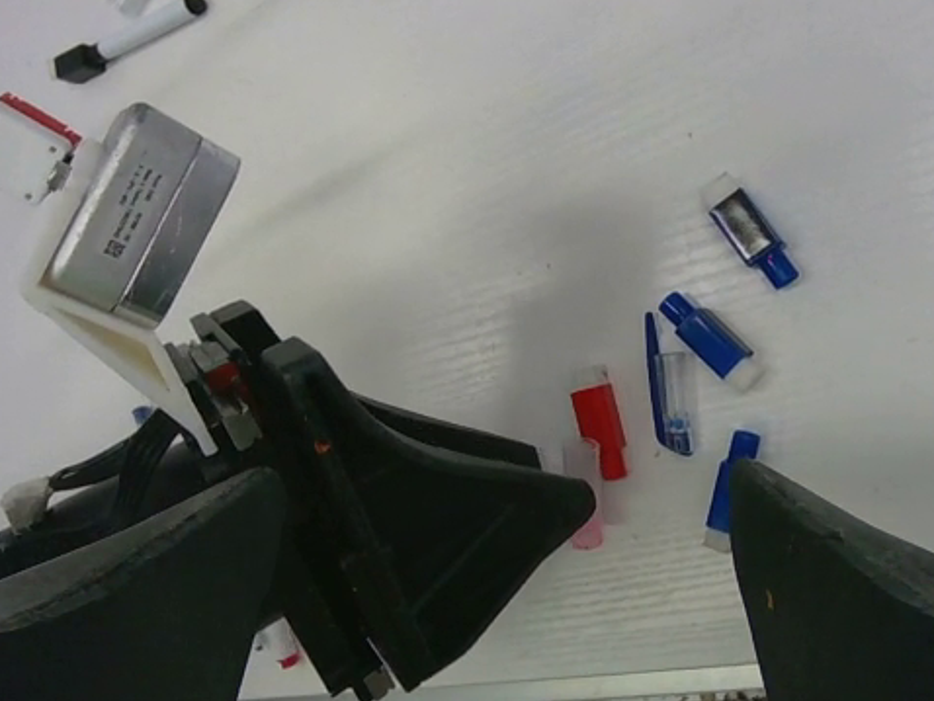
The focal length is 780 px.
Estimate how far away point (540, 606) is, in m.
0.30
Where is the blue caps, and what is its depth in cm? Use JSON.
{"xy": [716, 338], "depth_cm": 24.8}
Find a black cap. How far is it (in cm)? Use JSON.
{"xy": [83, 61], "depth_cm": 38.7}
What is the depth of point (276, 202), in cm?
34.8
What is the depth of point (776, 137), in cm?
24.6
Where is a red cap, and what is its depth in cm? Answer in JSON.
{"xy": [594, 422], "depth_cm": 27.1}
